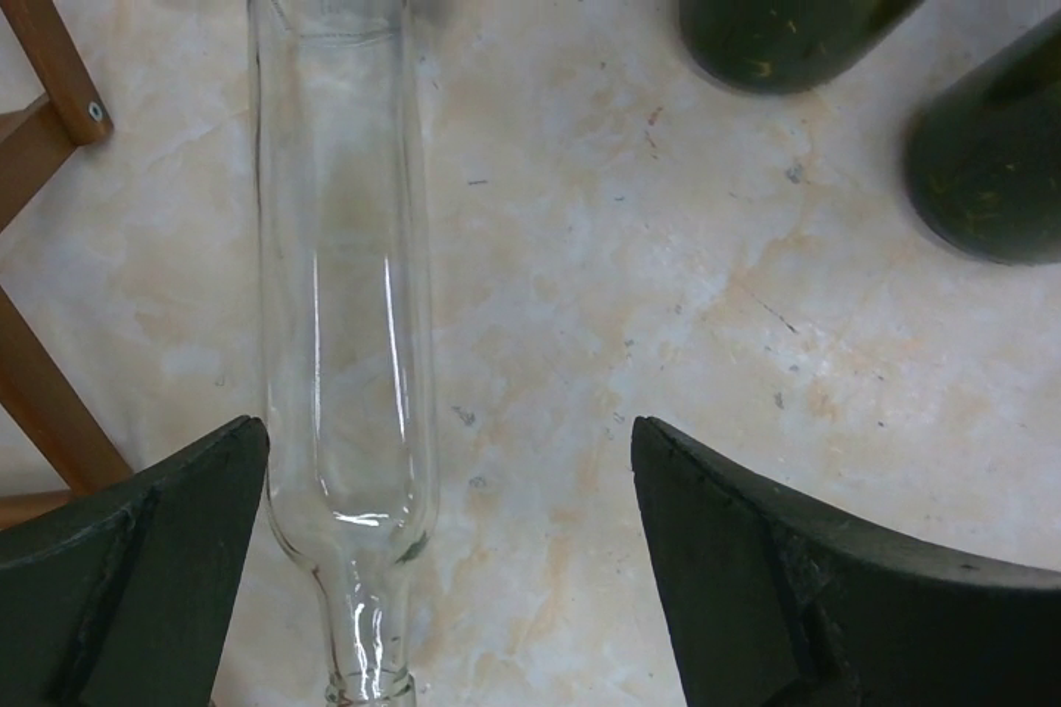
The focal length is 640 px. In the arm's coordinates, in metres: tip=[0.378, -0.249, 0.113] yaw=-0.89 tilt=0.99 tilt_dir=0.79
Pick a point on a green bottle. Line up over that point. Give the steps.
Green bottle: pixel (985, 140)
Where the gripper would land: (485, 432)
Error right in the image ≈ 0.160 m
Error up in the image ≈ 0.092 m
Image right, in the arm's axes = (cos(yaw), sin(yaw)) = (cos(-0.89), sin(-0.89)) = (0.629, -0.777)
Image up, in the arm's axes = (-sin(yaw), cos(yaw)) = (0.777, 0.629)
Move = error right × image right + error up × image up = 0.160 × (0.629, -0.777) + 0.092 × (0.777, 0.629) = (0.172, -0.066) m
New position = tip + move = (0.378, -0.249) + (0.172, -0.066) = (0.550, -0.315) m
Length of the move = √(0.172² + (-0.066)²) = 0.184 m
Already lined up (within 0.02 m)? 0.184 ≥ 0.02, so no
